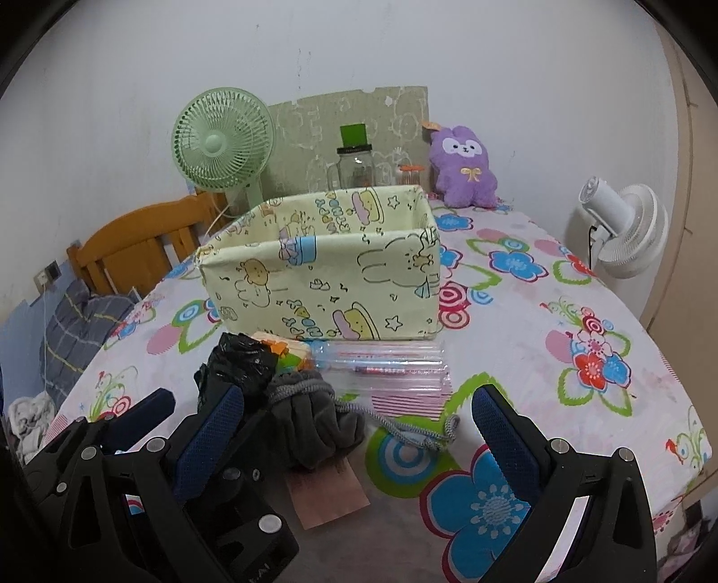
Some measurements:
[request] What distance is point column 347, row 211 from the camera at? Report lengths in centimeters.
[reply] 31.1 cm
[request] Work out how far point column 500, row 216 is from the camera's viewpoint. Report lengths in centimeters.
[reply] 45.9 cm
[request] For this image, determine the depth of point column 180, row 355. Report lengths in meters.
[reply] 0.251 m
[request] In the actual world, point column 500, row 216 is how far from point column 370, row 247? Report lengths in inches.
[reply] 16.1 in
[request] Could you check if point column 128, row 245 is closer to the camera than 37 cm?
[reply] no
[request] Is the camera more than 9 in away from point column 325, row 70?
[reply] yes
